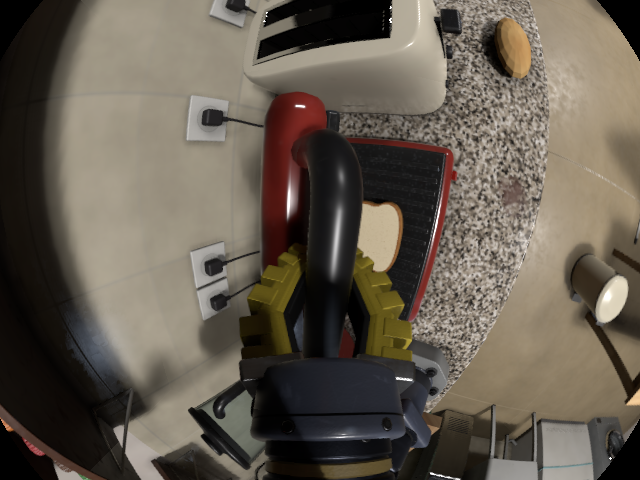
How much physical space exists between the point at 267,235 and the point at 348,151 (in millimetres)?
86

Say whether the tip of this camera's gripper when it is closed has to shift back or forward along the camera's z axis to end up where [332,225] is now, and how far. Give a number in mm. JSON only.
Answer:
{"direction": "back", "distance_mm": 39}

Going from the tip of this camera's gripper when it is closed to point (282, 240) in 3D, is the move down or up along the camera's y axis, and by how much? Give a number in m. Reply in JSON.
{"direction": "up", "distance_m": 0.018}

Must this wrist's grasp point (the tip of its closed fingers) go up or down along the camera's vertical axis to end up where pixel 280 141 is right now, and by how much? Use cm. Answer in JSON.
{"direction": "up", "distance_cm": 7.9}

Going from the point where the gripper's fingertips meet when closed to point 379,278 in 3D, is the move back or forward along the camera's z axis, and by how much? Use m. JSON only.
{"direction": "back", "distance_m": 0.018}

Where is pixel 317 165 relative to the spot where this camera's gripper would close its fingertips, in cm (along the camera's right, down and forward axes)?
(-0.4, -4.7, -3.9)

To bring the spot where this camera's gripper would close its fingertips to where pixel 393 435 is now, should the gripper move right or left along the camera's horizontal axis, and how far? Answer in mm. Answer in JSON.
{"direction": "right", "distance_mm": 17}

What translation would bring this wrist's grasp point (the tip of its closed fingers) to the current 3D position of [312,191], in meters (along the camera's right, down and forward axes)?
(-0.006, -0.038, -0.036)

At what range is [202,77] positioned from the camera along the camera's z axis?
0.281m

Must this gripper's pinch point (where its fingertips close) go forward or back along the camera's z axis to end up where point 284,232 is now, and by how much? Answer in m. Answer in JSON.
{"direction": "forward", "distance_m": 0.024}

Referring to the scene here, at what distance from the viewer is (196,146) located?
1.083 feet

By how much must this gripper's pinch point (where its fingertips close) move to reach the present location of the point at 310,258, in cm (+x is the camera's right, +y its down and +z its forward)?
(-0.7, -1.1, -2.9)

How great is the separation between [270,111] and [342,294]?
11.7 cm

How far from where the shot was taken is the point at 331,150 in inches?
3.20

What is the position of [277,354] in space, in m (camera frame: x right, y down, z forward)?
(-0.015, 0.039, 0.068)

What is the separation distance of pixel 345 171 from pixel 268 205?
7.5 centimetres

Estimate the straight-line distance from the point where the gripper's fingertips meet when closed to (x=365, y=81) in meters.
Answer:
0.213

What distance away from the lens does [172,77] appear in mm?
236

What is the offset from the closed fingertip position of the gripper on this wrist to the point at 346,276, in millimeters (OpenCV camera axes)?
(8, -3, -29)

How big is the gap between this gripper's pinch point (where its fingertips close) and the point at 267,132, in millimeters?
95
